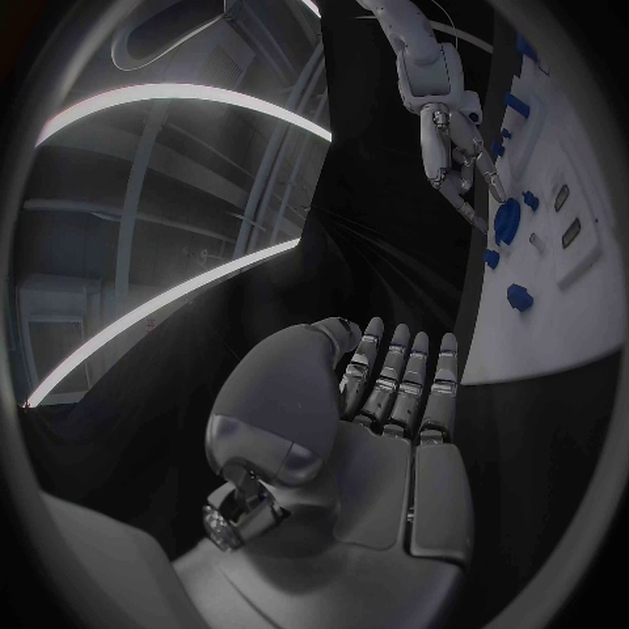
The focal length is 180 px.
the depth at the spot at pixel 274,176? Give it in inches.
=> 88.4 inches
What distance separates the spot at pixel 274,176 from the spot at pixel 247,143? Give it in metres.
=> 0.575 metres
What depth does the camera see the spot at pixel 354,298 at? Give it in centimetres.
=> 103.8 centimetres
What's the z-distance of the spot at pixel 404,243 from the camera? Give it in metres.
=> 1.088 metres
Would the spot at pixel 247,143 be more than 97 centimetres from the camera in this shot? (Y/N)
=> Y
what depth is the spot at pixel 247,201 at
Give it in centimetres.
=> 228.2 centimetres
